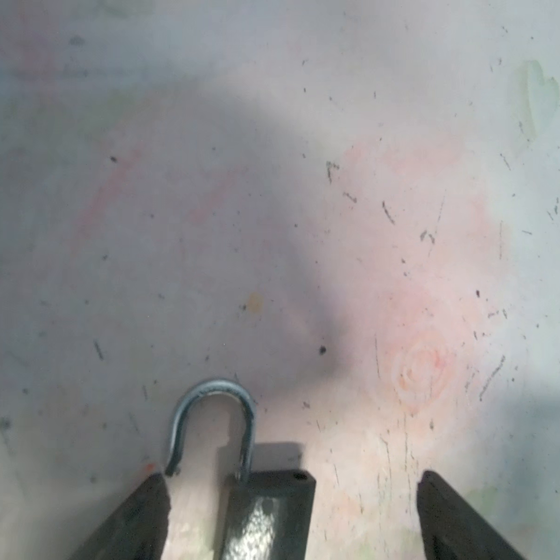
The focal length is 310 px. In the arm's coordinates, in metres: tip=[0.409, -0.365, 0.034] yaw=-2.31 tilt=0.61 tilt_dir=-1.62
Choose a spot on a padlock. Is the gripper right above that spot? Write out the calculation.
Padlock: pixel (265, 521)
Where the gripper would land: (258, 454)
Error right in the image ≈ -0.002 m
Error up in the image ≈ -0.017 m
Image right, in the arm's axes = (cos(yaw), sin(yaw)) = (cos(-2.31), sin(-2.31)) = (-0.674, -0.739)
Image up, in the arm's axes = (-sin(yaw), cos(yaw)) = (0.739, -0.674)
Move = error right × image right + error up × image up = -0.002 × (-0.674, -0.739) + (-0.017) × (0.739, -0.674) = (-0.011, 0.013) m
New position = tip + move = (0.409, -0.365) + (-0.011, 0.013) = (0.398, -0.352) m
Length of the move = √((-0.011)² + 0.013²) = 0.017 m
Lined up (within 0.02 m)? 0.017 < 0.02, so yes
